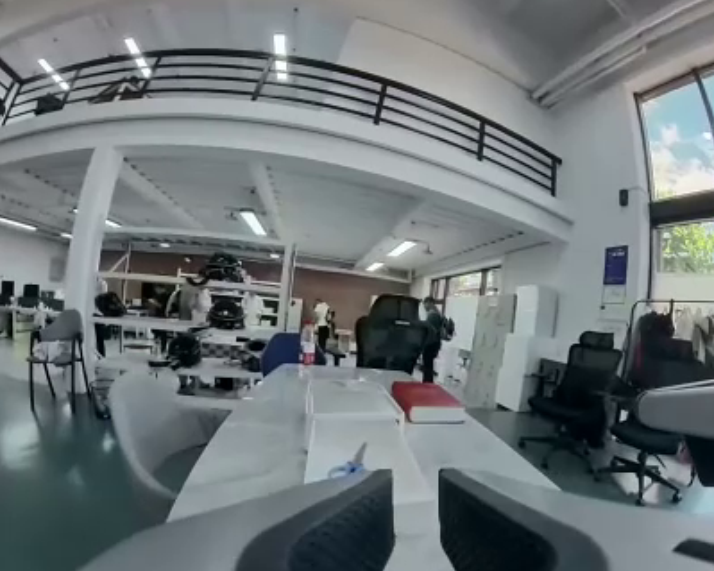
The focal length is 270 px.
Looking at the scissors seen at [351, 462] and pixel [340, 170], what sits nearer the lens is the scissors seen at [351, 462].
From the camera's viewpoint, the farther of pixel [611, 364] and pixel [328, 285] is pixel [328, 285].
The depth at pixel [478, 280] is 15.7 ft.
Pixel [457, 161] appears at a camera distance of 8.8 ft.
Pixel [389, 102] sits 9.5 ft from the camera.
